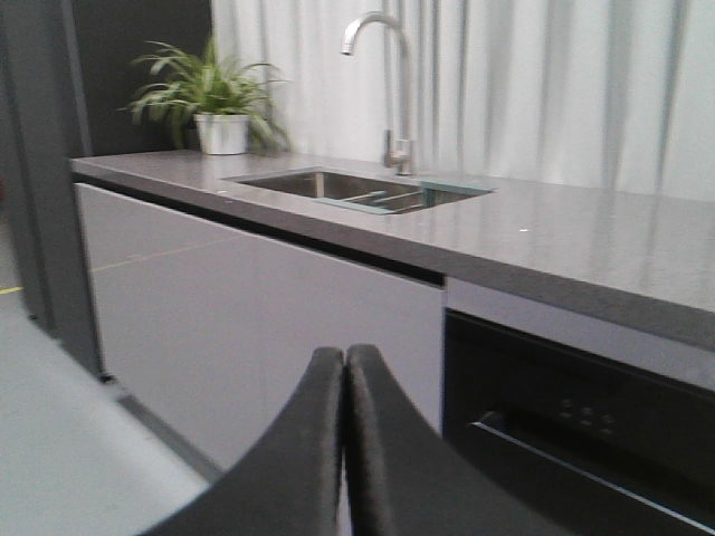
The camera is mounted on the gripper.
From this vantage point, how far off is the faucet at pixel column 404, row 101?
[1] 1.0 feet [2] 2.3 feet [3] 5.0 feet
[3] 5.0 feet

Does the gap between the lens and the point at column 289, row 117 exceed 9.1 feet?
[1] No [2] Yes
[1] No

What's the range from the camera to the point at column 165, row 414?
[1] 5.3 feet [2] 1.1 feet [3] 1.9 feet [4] 3.2 feet
[1] 5.3 feet

